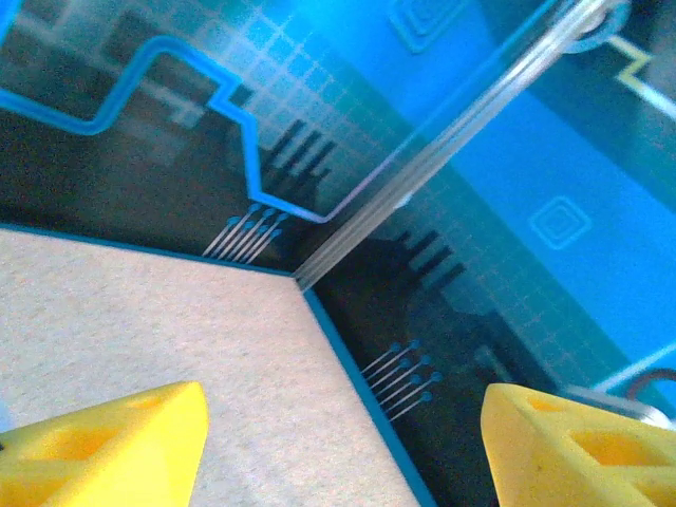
What's the distance to the surface at [14, 282] from the camera position, in centimetres?
Relative to the camera, the surface at [14, 282] sits at a depth of 44.1 cm.

Check whether the surface at [73, 227] lies at a greater depth than the surface at [31, 406]. Answer yes or no.
Yes.

distance from the surface at [529, 39] to the surface at [31, 406], in centimetres?
Between the surface at [529, 39] and the surface at [31, 406], the distance is 89.5 cm.

From this vantage point, how far off is the surface at [488, 438], in centimetres?
From where the picture was taken, the surface at [488, 438] is about 9.1 cm away.

Need depth of the surface at [529, 39] from the camera. (Unit: centimetres)
From where the picture was taken, the surface at [529, 39] is about 73.4 cm away.

